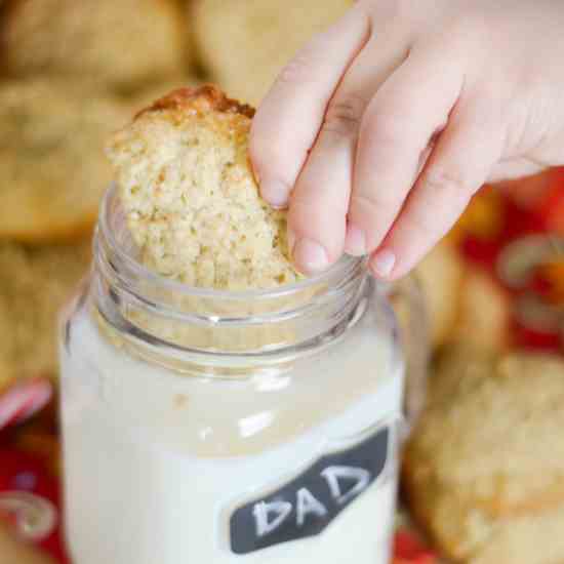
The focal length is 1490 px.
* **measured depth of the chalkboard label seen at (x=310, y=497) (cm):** 38.6
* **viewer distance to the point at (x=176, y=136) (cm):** 36.4
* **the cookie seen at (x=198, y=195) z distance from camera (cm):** 35.8
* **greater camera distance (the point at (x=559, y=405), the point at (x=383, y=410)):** point at (x=559, y=405)
